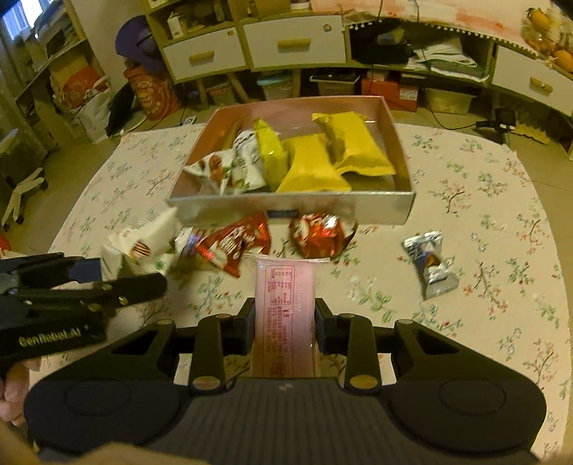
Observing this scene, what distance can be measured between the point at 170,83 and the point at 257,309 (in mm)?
1432

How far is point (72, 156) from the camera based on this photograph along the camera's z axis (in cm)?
138.5

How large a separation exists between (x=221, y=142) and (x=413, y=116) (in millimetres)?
846

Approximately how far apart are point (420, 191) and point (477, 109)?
103.1 cm

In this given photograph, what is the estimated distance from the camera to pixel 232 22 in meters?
0.736

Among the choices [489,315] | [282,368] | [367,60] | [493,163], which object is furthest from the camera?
[367,60]

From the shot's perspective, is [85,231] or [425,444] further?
[85,231]

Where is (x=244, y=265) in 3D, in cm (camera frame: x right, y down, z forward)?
(-3.8, 2.2, 25.7)

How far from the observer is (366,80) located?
33.02 inches

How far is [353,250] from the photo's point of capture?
0.812ft

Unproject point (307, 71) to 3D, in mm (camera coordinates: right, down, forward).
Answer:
(96, -692, 907)

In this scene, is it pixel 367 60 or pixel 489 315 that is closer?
pixel 489 315

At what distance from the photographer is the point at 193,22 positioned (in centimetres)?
80.4

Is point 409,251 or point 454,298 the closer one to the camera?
point 454,298

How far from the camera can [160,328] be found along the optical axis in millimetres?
83

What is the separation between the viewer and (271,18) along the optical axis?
2.275 ft

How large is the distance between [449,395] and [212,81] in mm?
1294

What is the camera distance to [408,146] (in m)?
0.316

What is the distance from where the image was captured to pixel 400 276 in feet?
0.737

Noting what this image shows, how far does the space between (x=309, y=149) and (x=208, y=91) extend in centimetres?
107.6

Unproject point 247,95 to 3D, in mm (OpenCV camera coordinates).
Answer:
(-165, -666, 1066)

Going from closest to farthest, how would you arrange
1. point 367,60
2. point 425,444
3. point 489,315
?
1. point 425,444
2. point 489,315
3. point 367,60

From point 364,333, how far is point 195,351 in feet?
0.173
